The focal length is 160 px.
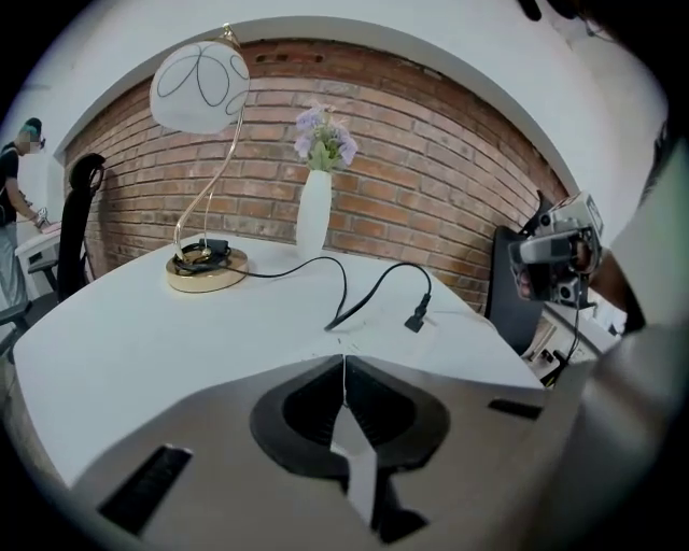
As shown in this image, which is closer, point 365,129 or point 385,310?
point 385,310

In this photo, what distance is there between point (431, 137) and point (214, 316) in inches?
27.55

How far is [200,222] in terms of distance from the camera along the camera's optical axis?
0.450 meters

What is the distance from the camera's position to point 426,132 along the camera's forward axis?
382 mm

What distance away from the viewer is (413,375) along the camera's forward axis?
76 mm

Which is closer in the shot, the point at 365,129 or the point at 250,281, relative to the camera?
the point at 250,281

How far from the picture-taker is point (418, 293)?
0.360 metres

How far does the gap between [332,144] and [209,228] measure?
50.0 cm

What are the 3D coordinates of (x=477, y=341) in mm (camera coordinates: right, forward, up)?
(227, 220, -114)

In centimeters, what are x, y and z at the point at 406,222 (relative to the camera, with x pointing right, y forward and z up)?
(20.4, 50.3, 17.6)

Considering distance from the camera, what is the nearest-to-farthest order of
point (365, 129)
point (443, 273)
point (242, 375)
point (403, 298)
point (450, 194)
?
point (242, 375) < point (403, 298) < point (365, 129) < point (450, 194) < point (443, 273)

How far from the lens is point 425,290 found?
0.388 m

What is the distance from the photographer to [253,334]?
17.1 cm

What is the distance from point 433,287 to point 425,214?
0.255m

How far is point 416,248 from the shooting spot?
1.781 feet

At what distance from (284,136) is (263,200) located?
207 mm

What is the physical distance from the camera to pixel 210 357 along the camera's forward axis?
126mm

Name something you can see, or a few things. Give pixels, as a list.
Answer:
- plug (419, 315)
- person (16, 163)
